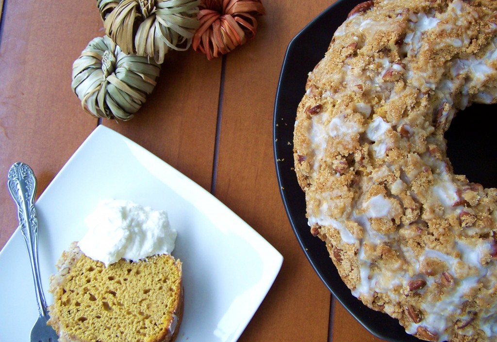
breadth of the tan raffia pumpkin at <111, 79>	5.9cm
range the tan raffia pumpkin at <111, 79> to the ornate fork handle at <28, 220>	11.9cm
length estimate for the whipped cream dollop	6.2cm
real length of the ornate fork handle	11.4cm
